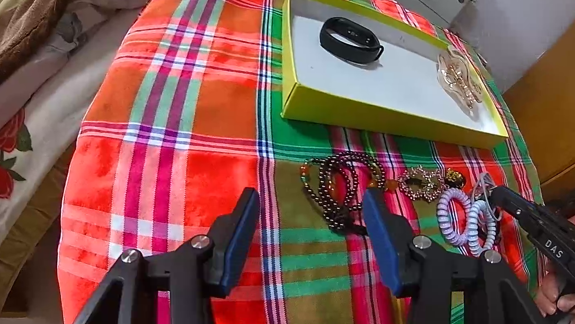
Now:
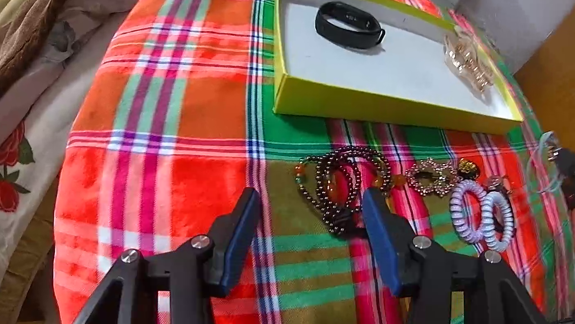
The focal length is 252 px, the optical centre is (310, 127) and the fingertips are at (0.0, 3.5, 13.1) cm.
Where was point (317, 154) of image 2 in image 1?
[320, 157]
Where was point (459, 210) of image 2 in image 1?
[445, 214]
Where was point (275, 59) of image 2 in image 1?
[283, 67]
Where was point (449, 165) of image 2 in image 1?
[437, 174]
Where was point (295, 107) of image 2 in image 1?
[302, 113]
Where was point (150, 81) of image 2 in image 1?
[165, 79]
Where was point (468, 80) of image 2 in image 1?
[458, 97]
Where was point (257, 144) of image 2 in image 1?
[266, 144]
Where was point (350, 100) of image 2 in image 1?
[351, 109]
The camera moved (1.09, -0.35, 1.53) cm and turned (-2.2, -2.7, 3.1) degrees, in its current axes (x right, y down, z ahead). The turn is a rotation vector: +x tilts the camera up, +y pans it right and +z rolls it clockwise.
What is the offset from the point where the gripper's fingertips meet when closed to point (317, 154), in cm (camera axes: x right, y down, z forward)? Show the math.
In image 1: (320, 157)
Lens distortion: small
Corrected for the turn = (320, 157) rotated by (2.2, 2.7, -3.1) degrees = (333, 146)
Shift in x = 333 - 317 = 16 px
Pixels from centre = 333 - 310 = 23 px
Depth = (focal length × move right - pixels from centre × move ahead) / shift = (252 × 1.09 - 23 × 1.53) / 16 = (274.68 - 35.19) / 16 = 239.49 / 16 = 15.0 cm
Right of the camera = (x - centre x) × depth / focal length = (317 - 310) × 15.0 / 252 = 0.4 cm
Down from the camera = (y - centre y) × depth / focal length = (154 - 127) × 15.0 / 252 = 1.6 cm
Offset = (right, down, depth) - fingertips = (0.4, 1.6, 15.0) - (0.0, 3.5, 13.1) = (0.4, -1.9, 1.9) cm
Between the fingers? no
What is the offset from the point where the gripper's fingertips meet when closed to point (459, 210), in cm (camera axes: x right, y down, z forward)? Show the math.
In image 1: (445, 214)
Lens distortion: large, but it mostly cancels out here
Corrected for the turn = (445, 214) rotated by (2.2, 2.7, -3.1) degrees = (463, 198)
Shift in y = 198 - 210 = -12 px
Pixels from centre = 198 - 127 = 71 px
Depth = (focal length × move down - pixels from centre × move ahead) / shift = (252 × (-0.35) - 71 × 1.53) / (-12) = (-88.2 - 108.63) / (-12) = -196.83 / (-12) = 16.4 cm
Right of the camera ≈ 11.7 cm
Down from the camera ≈ 6.4 cm
Offset = (right, down, depth) - fingertips = (11.7, 6.4, 16.4) - (0.0, 3.5, 13.1) = (11.7, 2.9, 3.3) cm
Between the fingers? no
